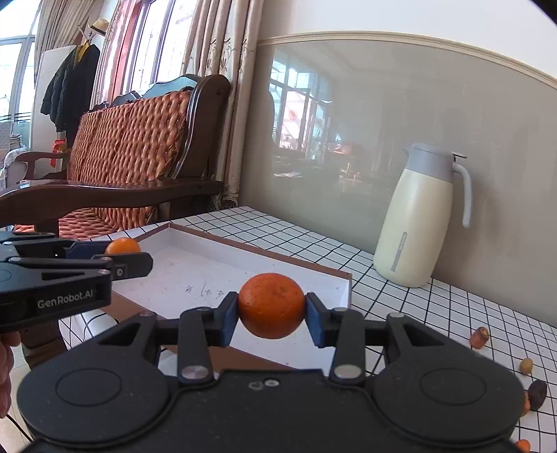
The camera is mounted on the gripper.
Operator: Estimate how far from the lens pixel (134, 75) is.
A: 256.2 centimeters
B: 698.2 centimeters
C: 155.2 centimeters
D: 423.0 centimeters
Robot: C
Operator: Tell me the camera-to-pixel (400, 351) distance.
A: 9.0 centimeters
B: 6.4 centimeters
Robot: B
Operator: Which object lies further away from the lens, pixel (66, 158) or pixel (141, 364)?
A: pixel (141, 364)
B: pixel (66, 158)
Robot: B
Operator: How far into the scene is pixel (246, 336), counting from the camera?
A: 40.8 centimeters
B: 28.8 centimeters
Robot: B
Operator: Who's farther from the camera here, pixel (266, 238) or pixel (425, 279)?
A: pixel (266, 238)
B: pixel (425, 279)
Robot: A
